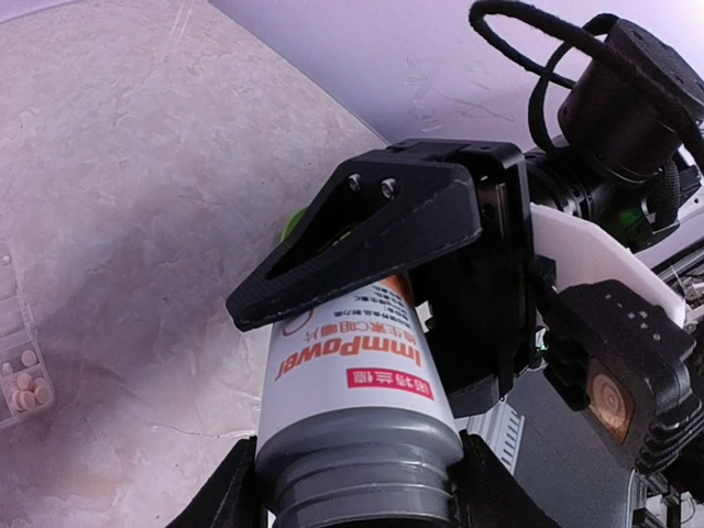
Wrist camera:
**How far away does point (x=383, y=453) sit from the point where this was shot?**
6.9 centimetres.

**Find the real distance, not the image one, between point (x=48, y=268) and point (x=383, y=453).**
28.3 centimetres.

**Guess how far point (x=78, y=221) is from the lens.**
25.9 centimetres.

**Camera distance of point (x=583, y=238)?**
10.9 centimetres.

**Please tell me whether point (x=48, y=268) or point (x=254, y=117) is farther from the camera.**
Point (x=254, y=117).

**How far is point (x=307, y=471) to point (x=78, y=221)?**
29.5 centimetres.

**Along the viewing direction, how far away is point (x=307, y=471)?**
6.8 centimetres.

